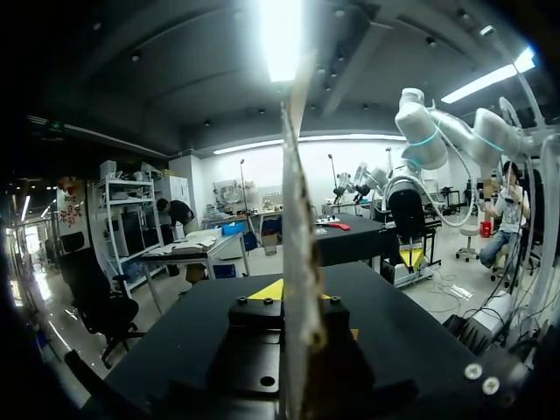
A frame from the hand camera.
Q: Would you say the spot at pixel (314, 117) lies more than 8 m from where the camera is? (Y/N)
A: N
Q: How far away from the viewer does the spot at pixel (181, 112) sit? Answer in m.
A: 3.12 m
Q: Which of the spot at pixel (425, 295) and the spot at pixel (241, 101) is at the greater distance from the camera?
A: The spot at pixel (241, 101)
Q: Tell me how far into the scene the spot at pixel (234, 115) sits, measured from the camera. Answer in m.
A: 3.93 m
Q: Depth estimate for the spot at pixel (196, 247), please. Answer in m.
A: 1.22 m
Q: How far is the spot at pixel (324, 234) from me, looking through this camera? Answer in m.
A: 1.23 m
